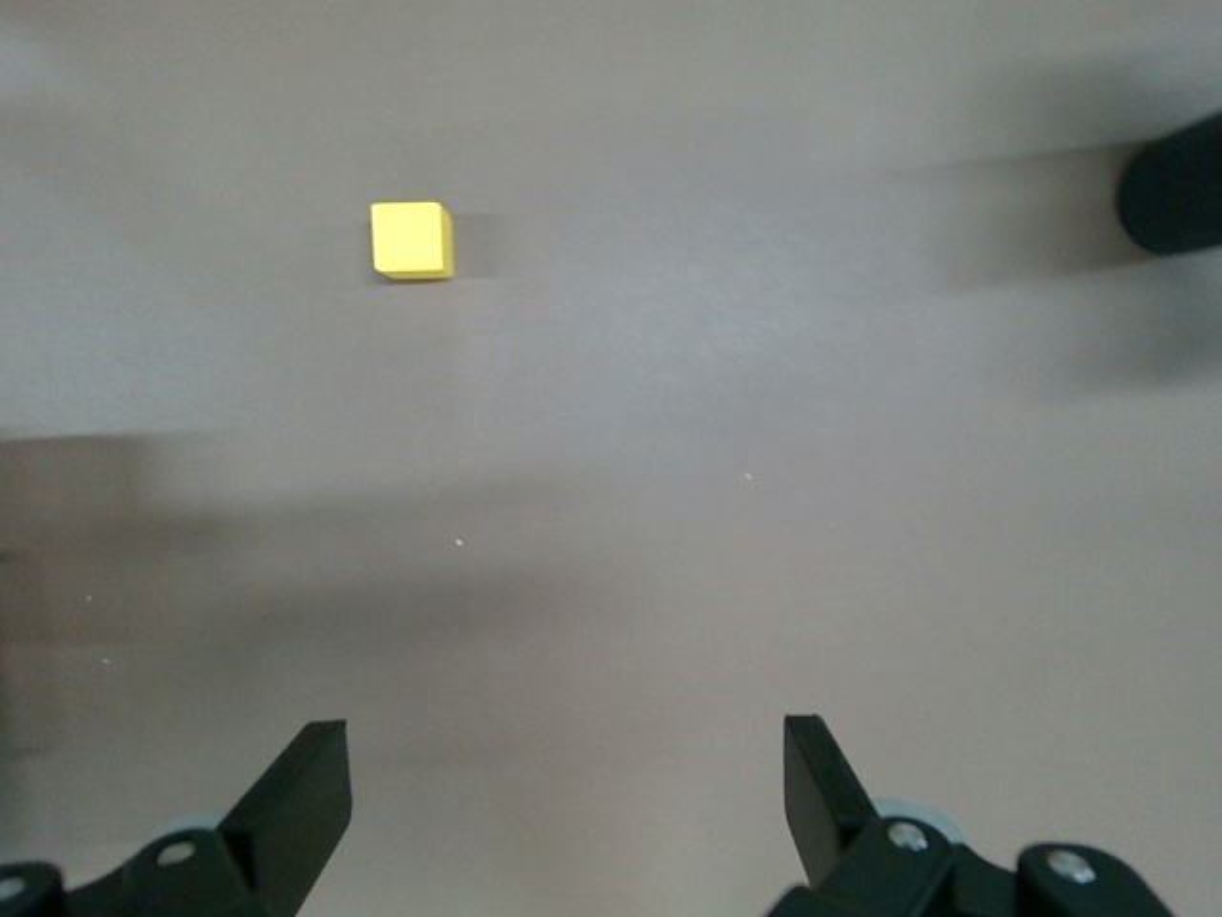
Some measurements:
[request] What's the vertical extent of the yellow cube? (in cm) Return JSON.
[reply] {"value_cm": 5.2}
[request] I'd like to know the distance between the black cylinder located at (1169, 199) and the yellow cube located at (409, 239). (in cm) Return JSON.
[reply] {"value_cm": 55.5}
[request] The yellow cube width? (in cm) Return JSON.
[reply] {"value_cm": 5.6}
